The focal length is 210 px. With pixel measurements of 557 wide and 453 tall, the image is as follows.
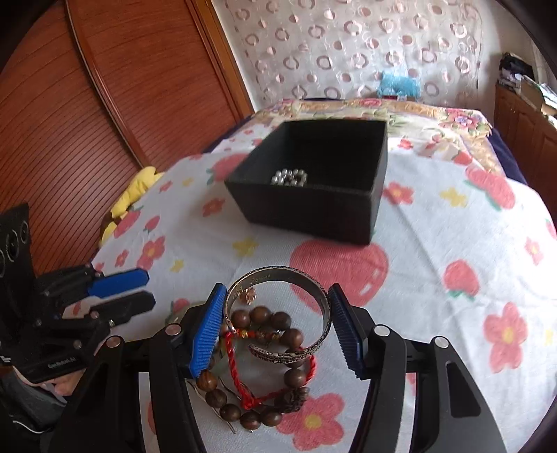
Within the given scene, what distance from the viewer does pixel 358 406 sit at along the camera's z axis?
93 millimetres

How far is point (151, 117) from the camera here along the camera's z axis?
736 mm

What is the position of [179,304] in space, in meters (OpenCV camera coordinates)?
(-0.094, 0.066, 0.182)

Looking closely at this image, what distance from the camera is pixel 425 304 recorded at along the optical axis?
0.12 metres

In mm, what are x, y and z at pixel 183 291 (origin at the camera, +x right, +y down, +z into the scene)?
(-92, 55, 191)

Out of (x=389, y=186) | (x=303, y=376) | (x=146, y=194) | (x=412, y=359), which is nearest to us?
(x=412, y=359)

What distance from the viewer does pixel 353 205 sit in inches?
5.34

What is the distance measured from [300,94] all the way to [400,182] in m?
2.06

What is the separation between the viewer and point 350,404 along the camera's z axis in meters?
0.10

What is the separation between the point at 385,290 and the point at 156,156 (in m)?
1.01

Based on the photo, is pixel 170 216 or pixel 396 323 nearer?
pixel 396 323

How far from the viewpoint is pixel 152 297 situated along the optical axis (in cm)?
13.3

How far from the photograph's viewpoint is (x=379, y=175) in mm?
148

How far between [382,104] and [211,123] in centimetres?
98.9

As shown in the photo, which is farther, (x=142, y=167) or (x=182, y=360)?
(x=142, y=167)

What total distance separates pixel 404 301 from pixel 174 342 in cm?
14.1

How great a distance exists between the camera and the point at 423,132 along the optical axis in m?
0.72

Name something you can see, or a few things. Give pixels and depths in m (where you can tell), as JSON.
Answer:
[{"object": "wooden bead bracelet", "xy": [265, 401]}, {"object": "black box", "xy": [313, 209], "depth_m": 0.158}, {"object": "red cord", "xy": [237, 369]}]
